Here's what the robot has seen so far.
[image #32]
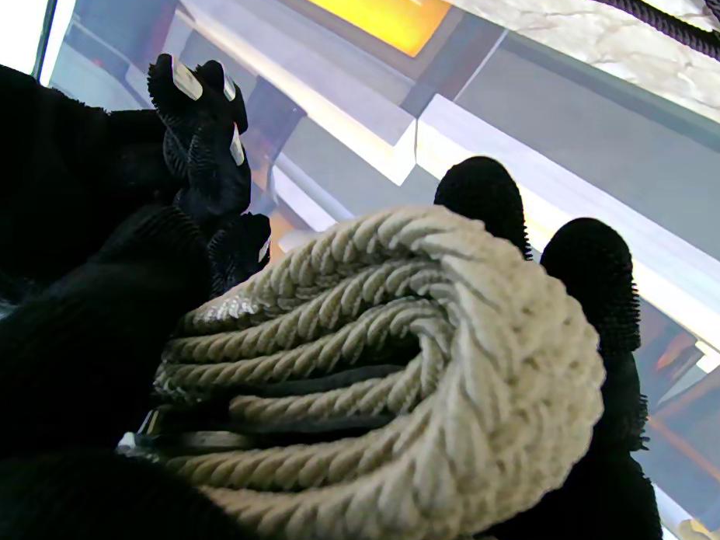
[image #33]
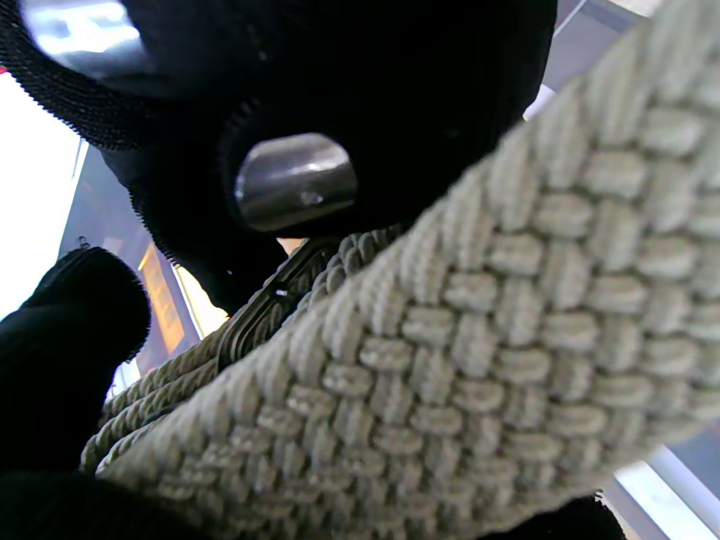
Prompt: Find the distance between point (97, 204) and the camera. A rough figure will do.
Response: It's roughly 1046 mm from the lens.

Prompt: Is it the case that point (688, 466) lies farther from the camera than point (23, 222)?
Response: no

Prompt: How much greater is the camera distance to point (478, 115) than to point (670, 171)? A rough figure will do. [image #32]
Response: Looks like 92 mm.

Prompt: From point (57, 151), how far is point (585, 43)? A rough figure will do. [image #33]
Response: Best guess: 1142 mm.

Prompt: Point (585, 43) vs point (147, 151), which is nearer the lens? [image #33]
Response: Point (147, 151) sits closer.

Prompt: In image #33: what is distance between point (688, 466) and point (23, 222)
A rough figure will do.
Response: Around 1432 mm, point to point.

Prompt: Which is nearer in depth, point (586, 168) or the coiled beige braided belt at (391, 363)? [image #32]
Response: The coiled beige braided belt at (391, 363).

